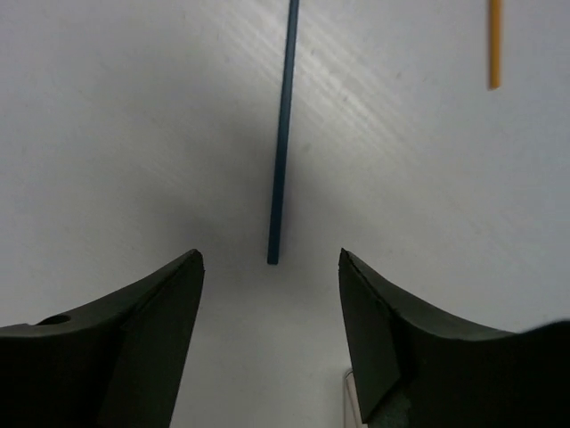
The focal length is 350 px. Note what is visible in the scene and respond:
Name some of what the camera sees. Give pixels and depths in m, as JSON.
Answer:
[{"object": "slim blue utensil", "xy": [280, 134], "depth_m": 0.191}]

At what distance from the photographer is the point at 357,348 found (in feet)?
0.364

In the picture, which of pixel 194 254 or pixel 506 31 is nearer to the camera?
pixel 194 254

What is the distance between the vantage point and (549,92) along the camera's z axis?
0.627 ft

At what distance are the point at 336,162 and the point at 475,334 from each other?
0.146 m

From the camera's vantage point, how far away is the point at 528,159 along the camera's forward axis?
20.3 centimetres

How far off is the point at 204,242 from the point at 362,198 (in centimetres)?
9.8

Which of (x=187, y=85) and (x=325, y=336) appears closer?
(x=187, y=85)

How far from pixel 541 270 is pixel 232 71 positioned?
232 millimetres

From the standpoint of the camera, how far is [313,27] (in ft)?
0.575

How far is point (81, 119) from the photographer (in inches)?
7.27

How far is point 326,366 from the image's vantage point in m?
0.247

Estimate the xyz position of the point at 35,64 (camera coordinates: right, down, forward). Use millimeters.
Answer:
(-127, -78, 175)

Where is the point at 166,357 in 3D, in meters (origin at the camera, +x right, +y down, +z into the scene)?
(-0.035, 0.041, 0.103)

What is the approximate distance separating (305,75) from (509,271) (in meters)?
0.182

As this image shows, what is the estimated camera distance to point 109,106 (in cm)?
18.3

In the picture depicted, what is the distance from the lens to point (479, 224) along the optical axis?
0.216 meters

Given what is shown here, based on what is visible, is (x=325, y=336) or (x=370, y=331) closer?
(x=370, y=331)
